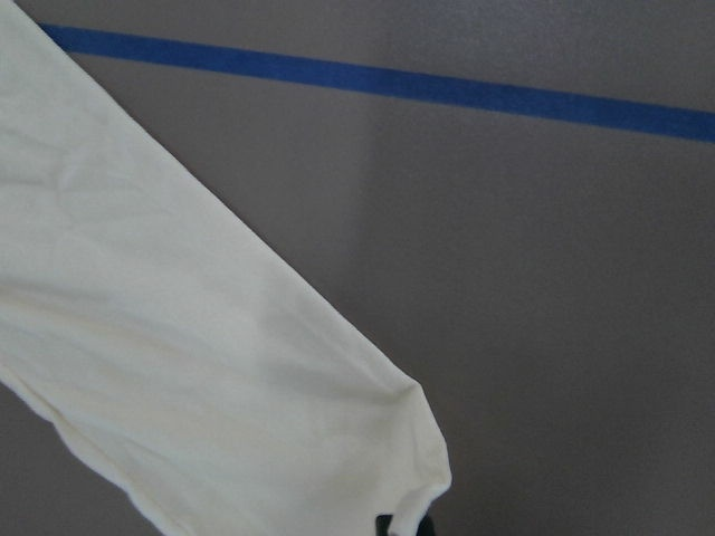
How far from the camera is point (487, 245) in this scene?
18.7cm

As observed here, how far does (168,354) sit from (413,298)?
0.099m

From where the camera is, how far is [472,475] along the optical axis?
188 millimetres

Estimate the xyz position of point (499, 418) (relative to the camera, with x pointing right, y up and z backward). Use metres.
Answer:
(0.051, -0.055, -0.186)

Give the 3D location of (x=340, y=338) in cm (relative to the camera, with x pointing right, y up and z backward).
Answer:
(-0.7, -2.7, -19.3)

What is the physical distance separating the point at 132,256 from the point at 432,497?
5.72 inches

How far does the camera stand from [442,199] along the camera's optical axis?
0.189 m

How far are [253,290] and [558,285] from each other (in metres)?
0.112

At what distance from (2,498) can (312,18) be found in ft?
0.763

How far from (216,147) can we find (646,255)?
0.163m

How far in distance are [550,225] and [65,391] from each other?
0.658ft

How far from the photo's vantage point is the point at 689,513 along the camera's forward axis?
0.177 m

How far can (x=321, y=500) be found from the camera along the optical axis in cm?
19.4

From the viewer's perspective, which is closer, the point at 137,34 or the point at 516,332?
the point at 516,332

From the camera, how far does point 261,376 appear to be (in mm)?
198

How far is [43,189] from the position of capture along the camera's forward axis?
0.212m

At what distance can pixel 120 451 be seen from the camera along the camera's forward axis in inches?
8.11

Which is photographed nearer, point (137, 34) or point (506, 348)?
point (506, 348)

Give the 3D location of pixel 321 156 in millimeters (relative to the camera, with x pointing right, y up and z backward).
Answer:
(-14, 42, -196)

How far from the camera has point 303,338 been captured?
0.195m
